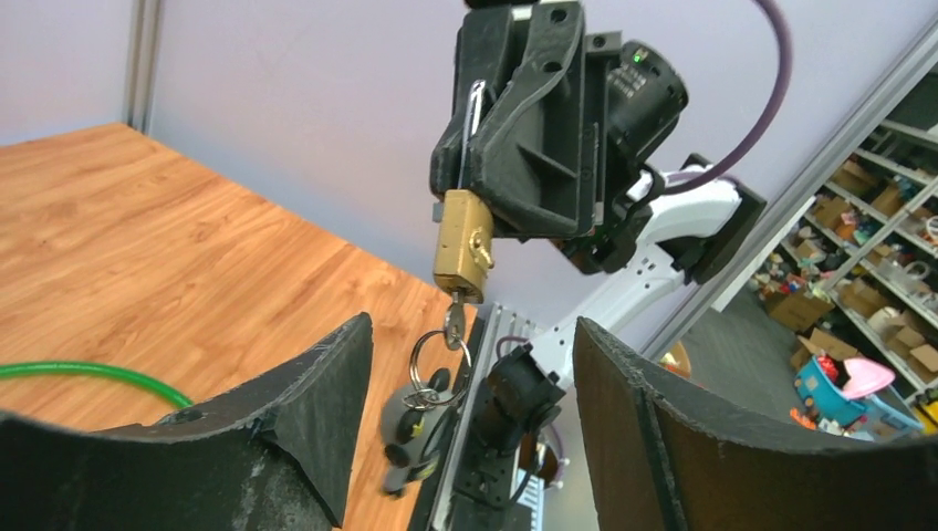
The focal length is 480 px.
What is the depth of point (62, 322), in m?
0.50
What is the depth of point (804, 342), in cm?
378.0
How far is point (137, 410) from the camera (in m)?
0.46
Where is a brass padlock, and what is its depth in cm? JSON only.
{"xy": [464, 262], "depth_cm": 14.1}
